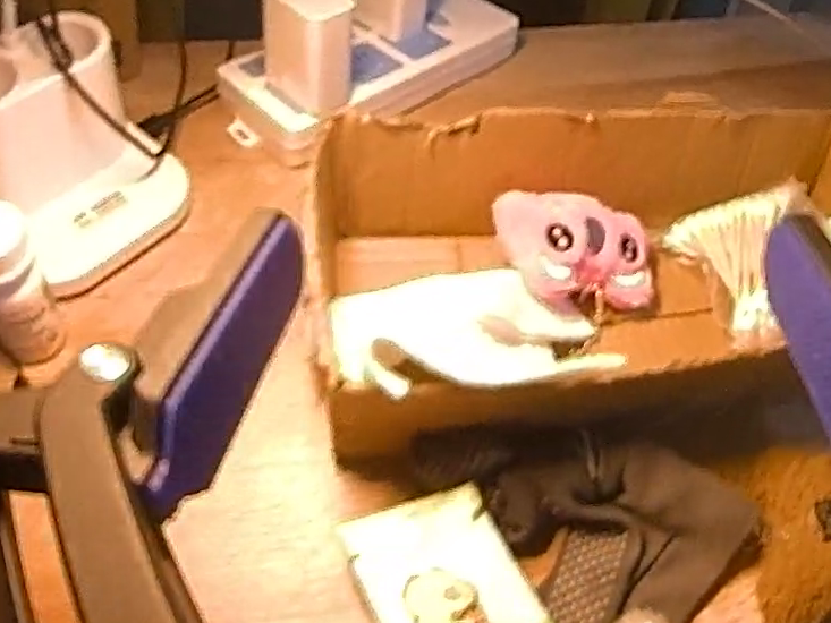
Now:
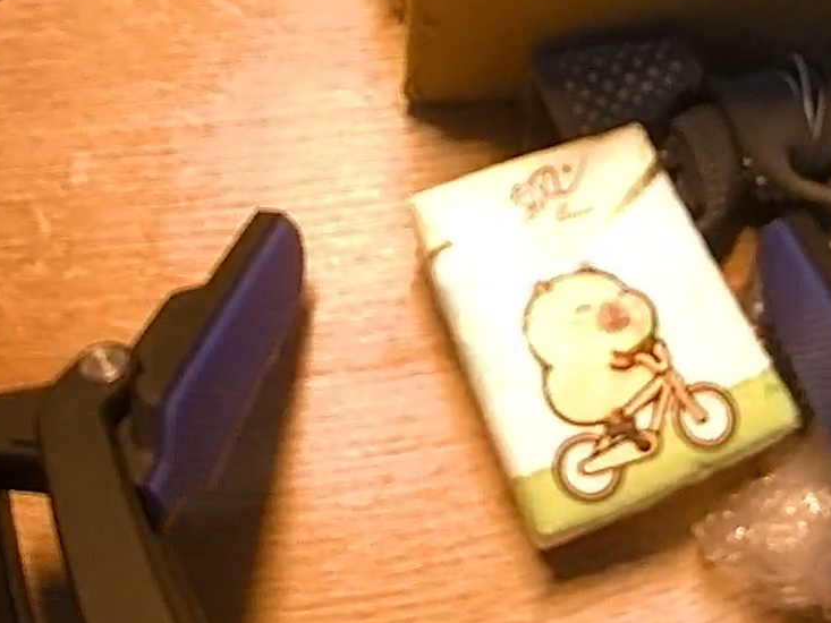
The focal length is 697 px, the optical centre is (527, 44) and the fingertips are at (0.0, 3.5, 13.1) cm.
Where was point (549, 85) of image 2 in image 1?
[418, 463]
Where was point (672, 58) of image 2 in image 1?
[492, 448]
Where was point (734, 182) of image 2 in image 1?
[536, 512]
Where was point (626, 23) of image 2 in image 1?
[470, 424]
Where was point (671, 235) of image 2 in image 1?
[491, 546]
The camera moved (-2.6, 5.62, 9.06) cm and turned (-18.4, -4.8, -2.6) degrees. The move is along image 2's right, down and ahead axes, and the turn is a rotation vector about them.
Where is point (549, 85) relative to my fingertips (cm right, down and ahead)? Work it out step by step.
Same point in image 1: (418, 463)
Lens distortion: too large to triangulate
Estimated depth ≈ 13.3 cm
Right of the camera = (x − centre x) × depth ÷ focal length = (549 − 527) × 13.3 ÷ 697 = 0.4 cm
Down from the camera = (y − centre y) × depth ÷ focal length = (85 − 44) × 13.3 ÷ 697 = 0.8 cm
Offset = (right, down, depth) − fingertips = (0.4, 0.8, 13.3) − (0.0, 3.5, 13.1) = (0.4, -2.7, 0.2) cm
Would closing now pinch that exact spot? no
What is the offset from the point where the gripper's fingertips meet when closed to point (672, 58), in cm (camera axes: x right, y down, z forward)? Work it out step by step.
Same point in image 1: (492, 448)
Lens distortion: too large to triangulate
Estimated depth ≈ 13.2 cm
Right of the camera = (x − centre x) × depth ÷ focal length = (672 − 527) × 13.2 ÷ 697 = 2.7 cm
Down from the camera = (y − centre y) × depth ÷ focal length = (58 − 44) × 13.2 ÷ 697 = 0.3 cm
Offset = (right, down, depth) − fingertips = (2.7, 0.3, 13.2) − (0.0, 3.5, 13.1) = (2.7, -3.2, 0.1) cm
Would closing now pinch that exact spot? no
